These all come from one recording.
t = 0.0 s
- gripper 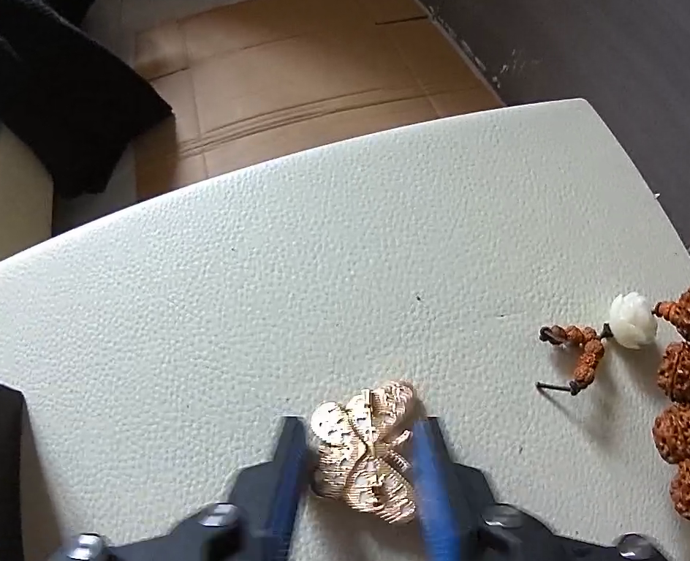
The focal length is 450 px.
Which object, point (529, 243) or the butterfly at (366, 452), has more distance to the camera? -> Point (529, 243)
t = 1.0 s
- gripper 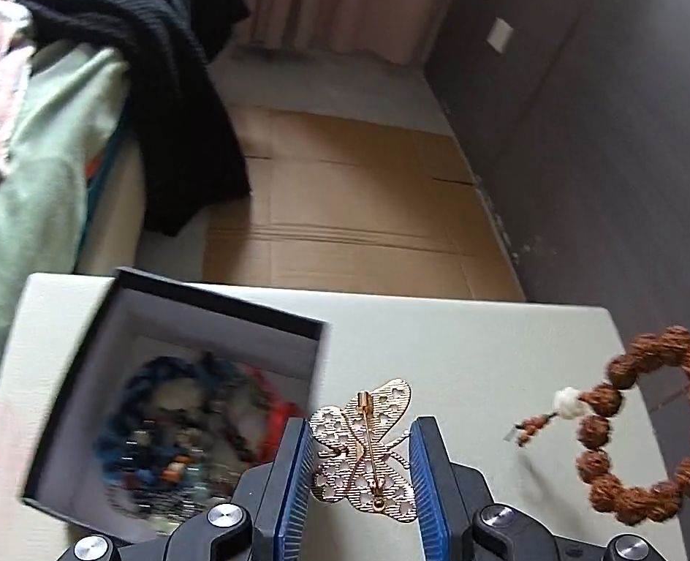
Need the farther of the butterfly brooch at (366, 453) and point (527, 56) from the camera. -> Point (527, 56)
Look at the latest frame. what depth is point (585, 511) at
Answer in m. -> Approximately 0.224 meters
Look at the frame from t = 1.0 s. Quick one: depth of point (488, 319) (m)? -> Approximately 0.300 meters
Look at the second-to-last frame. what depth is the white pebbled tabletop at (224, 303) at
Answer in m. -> Approximately 0.140 meters
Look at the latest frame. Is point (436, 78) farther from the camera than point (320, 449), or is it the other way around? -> Point (436, 78)
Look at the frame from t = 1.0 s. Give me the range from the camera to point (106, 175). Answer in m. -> Approximately 0.529 meters
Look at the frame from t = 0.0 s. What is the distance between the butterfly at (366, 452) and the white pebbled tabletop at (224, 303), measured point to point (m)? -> Approximately 0.064 meters
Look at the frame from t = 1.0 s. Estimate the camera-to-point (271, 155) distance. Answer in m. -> Approximately 1.056 meters
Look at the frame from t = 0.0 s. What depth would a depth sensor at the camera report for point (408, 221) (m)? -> Approximately 0.150 meters
